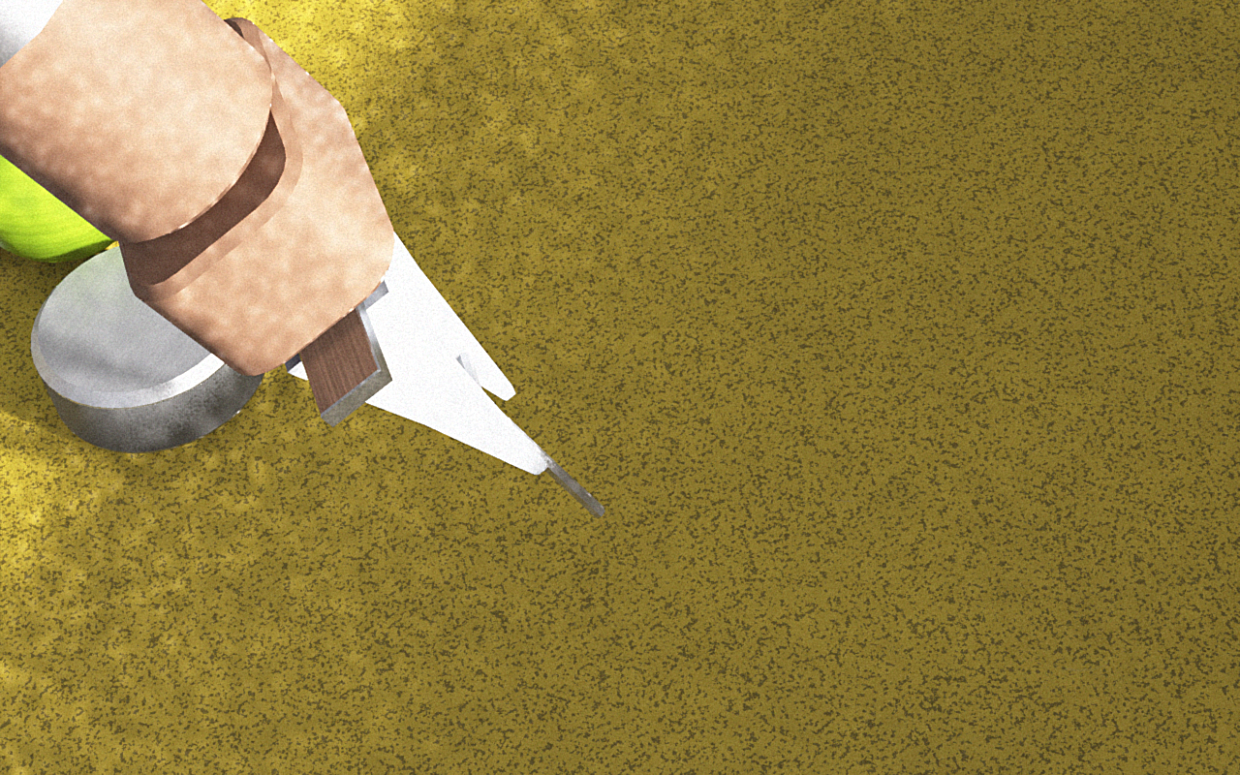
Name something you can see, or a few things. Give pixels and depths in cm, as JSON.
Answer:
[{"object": "can", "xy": [128, 366], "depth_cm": 84.4}]

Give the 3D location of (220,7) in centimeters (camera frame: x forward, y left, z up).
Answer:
(102.6, 17.8, 17.0)

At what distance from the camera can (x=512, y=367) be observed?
0.868 metres

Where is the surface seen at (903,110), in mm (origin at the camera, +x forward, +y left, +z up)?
(930, -115, 112)

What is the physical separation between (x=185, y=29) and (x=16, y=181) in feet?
1.174

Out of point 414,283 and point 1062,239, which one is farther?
point 1062,239

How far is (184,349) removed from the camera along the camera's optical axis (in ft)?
2.777

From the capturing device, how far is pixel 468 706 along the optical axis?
0.773 metres

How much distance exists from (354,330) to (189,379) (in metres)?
0.273

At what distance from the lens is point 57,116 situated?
53.3 cm

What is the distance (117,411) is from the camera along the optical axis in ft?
2.752

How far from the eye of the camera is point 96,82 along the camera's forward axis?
1.744 ft

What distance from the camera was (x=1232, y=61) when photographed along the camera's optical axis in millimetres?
925

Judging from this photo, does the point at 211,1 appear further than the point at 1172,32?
Yes

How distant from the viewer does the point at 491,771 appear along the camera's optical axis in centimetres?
75.6

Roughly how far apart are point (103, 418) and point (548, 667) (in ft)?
0.644

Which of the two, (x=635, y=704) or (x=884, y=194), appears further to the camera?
(x=884, y=194)
